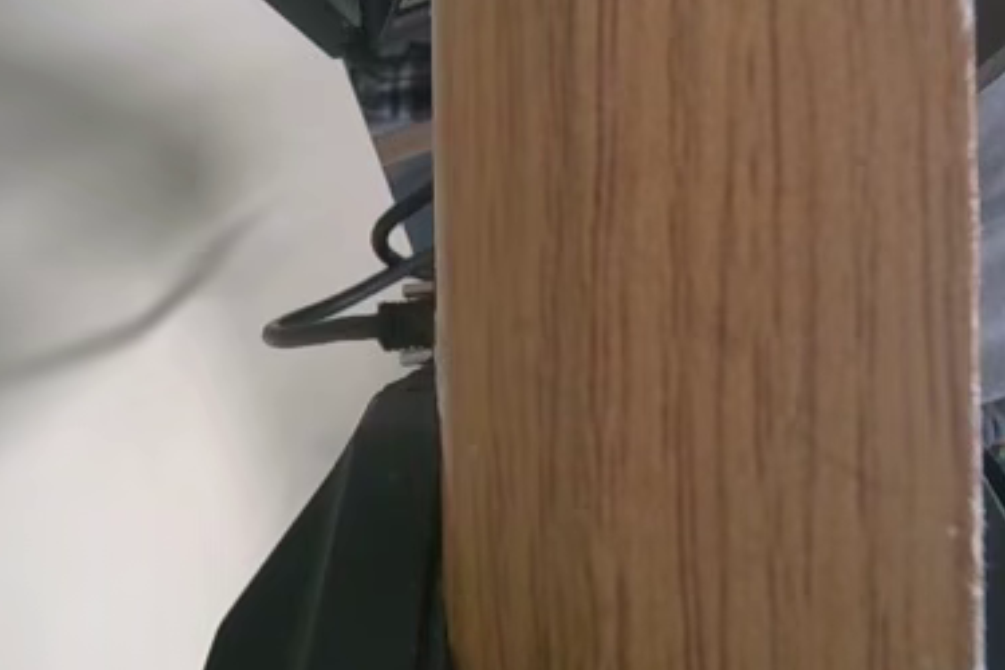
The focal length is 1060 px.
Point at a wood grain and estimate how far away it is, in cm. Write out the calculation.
Pixel: (698, 296)
Edges: (437, 298), (973, 291)
Size in pixels = sqrt((973 - 437)^2 + (298 - 291)^2) = 536 px
Real size: about 3.1 cm
Distance = focal length * real size / size in pixels = 1060 * 3.1 / 536 = 6.1 cm
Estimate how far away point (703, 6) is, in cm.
6.0
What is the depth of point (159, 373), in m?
0.341
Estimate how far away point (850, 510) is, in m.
0.058
